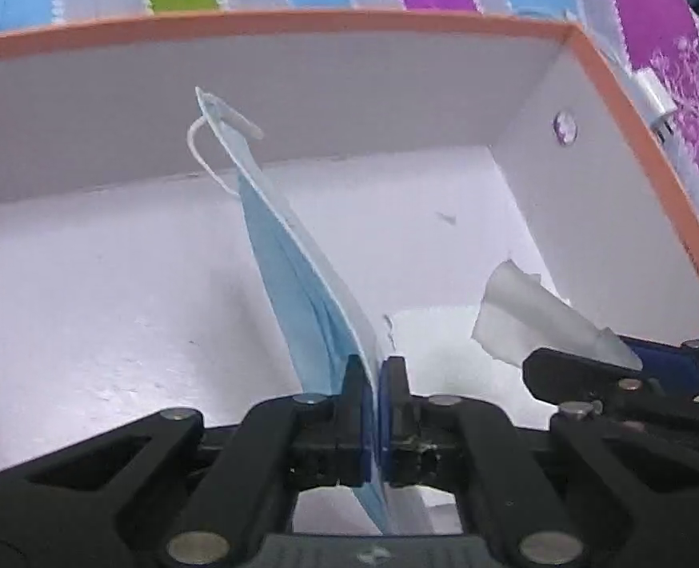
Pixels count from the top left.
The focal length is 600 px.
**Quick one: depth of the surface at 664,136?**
17.5 inches

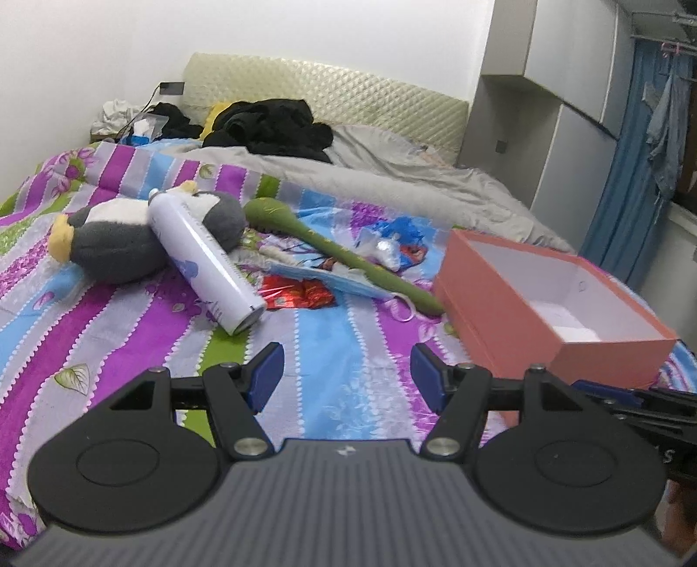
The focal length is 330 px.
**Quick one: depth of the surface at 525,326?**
12.8 inches

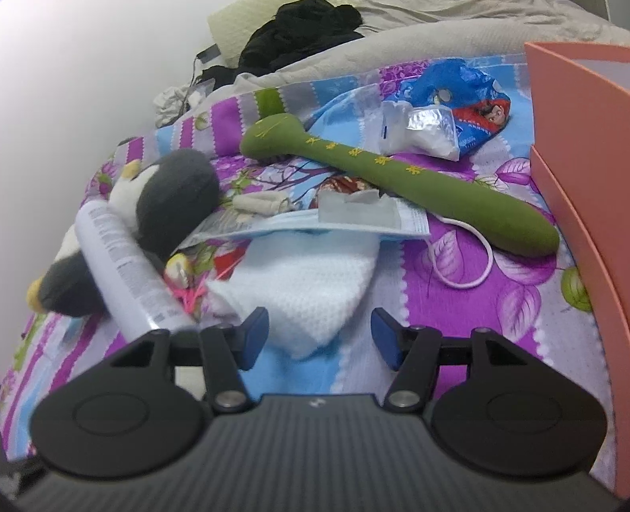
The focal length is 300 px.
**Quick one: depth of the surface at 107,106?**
49.5 inches

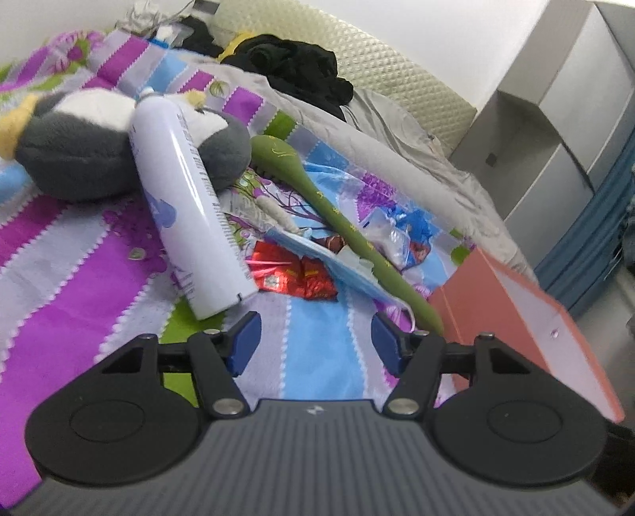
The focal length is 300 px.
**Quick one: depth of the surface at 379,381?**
11.1 inches

